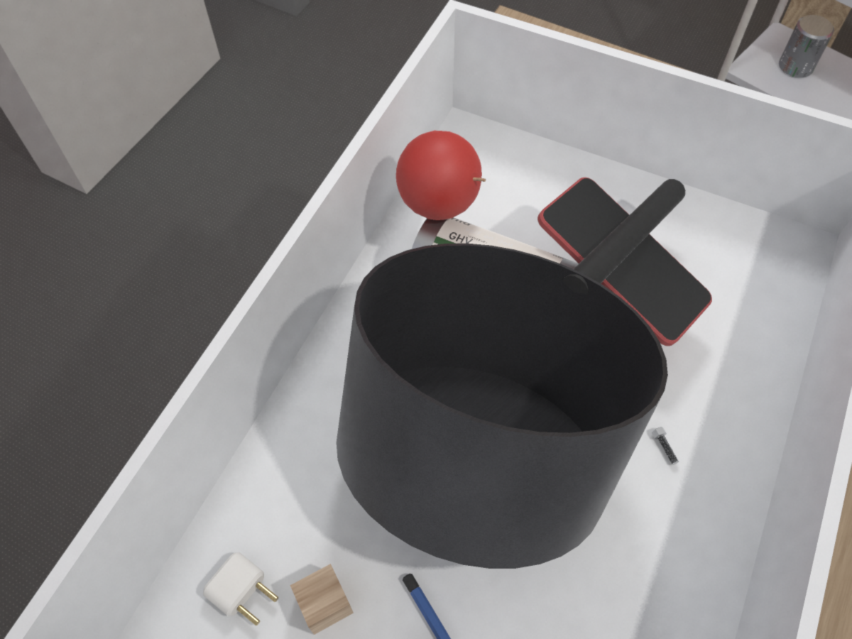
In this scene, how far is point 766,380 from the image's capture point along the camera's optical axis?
2.105ft

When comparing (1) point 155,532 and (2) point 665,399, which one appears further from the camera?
(2) point 665,399

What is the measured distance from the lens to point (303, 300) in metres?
0.63

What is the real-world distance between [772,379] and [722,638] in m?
0.21

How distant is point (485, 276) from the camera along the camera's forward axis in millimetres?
593

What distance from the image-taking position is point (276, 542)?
57.8 cm

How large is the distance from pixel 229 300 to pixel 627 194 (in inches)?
47.28

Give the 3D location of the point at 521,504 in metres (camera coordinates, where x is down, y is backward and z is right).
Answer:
(0.105, -0.452, 0.054)

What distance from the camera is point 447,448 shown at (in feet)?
1.43

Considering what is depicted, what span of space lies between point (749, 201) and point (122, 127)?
5.340 ft

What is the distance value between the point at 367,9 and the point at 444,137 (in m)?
1.83

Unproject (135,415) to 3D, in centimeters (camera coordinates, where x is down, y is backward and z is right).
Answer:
(19.7, -162.3, -59.3)

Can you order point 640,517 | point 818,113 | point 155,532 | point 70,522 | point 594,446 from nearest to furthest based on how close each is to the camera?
point 594,446
point 155,532
point 640,517
point 818,113
point 70,522

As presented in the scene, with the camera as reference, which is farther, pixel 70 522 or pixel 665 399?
pixel 70 522

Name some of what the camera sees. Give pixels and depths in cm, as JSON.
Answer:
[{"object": "bolt", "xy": [664, 444], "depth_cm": 60.7}, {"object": "plug", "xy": [236, 586], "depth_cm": 54.5}]

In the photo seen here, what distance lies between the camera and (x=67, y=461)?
1.57m

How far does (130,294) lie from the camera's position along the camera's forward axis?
1775mm

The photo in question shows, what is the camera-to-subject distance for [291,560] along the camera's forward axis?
0.57m
